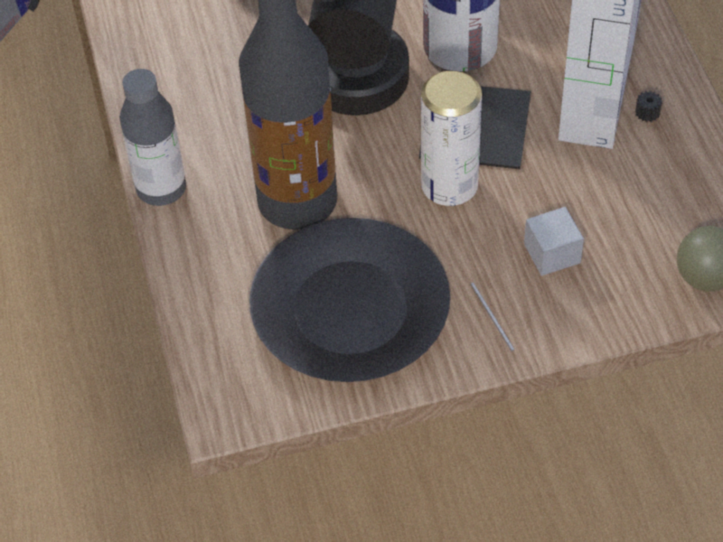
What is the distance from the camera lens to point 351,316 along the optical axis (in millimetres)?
1448

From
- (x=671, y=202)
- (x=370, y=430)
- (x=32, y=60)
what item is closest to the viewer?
(x=370, y=430)

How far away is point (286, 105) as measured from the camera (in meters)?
1.373

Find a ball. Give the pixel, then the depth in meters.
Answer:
(702, 258), 1.415 meters

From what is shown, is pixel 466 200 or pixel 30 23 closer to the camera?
pixel 466 200

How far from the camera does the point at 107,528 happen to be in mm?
2182

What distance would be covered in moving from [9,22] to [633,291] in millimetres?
643

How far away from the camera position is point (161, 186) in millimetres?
1512

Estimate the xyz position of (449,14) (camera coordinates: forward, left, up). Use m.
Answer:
(1.554, -0.084, 0.244)

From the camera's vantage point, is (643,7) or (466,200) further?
(643,7)

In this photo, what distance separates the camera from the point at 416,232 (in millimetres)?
1506

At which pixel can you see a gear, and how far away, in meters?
(648, 107), 1.561 meters

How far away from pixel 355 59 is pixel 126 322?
94.8cm

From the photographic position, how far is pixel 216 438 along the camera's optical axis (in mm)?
1384

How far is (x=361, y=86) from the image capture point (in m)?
1.568

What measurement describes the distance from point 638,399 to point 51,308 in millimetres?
858

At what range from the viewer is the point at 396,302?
1456 millimetres

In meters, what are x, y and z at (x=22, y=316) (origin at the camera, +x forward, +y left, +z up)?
(2.391, 0.497, -0.067)

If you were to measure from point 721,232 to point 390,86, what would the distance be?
352mm
